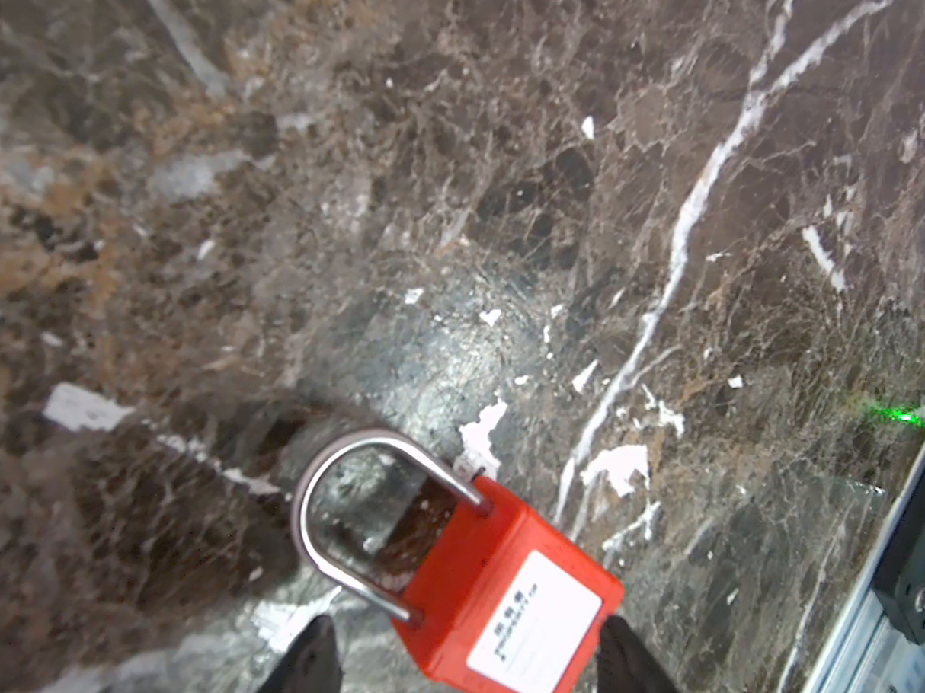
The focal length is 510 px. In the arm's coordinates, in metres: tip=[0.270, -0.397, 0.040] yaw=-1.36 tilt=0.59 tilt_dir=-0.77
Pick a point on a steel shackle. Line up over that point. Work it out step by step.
Steel shackle: pixel (369, 436)
Going straight down, the gripper lands at: (403, 575)
Offset right in the image ~ -0.009 m
Offset up in the image ~ 0.034 m
Image right, in the arm's axes = (cos(yaw), sin(yaw)) = (cos(-1.36), sin(-1.36)) = (0.209, -0.978)
Image up, in the arm's axes = (-sin(yaw), cos(yaw)) = (0.978, 0.209)
Move = offset right * image right + offset up * image up = -0.009 * (0.209, -0.978) + 0.034 * (0.978, 0.209) = (0.031, 0.016) m
Goal = tip + move = (0.270, -0.397) + (0.031, 0.016) = (0.301, -0.381) m
Distance to move = sqrt(0.031**2 + 0.016**2) = 0.035 m
Lined up before moving (within 0.02 m)? 0.035 >= 0.02, so no
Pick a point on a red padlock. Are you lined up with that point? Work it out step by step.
Red padlock: pixel (507, 601)
Going straight down, the gripper lands at: (403, 575)
Offset right in the image ~ 0.018 m
Offset up in the image ~ -0.004 m
Image right, in the arm's axes = (cos(yaw), sin(yaw)) = (cos(-1.36), sin(-1.36)) = (0.209, -0.978)
Image up, in the arm's axes = (-sin(yaw), cos(yaw)) = (0.978, 0.209)
Move = offset right * image right + offset up * image up = 0.018 * (0.209, -0.978) + (-0.004) * (0.978, 0.209) = (0.000, -0.018) m
Goal = tip + move = (0.270, -0.397) + (0.000, -0.018) = (0.270, -0.415) m
Distance to move = sqrt(0.000**2 + (-0.018)**2) = 0.018 m
Lined up (within 0.02 m)? 0.018 < 0.02, so yes
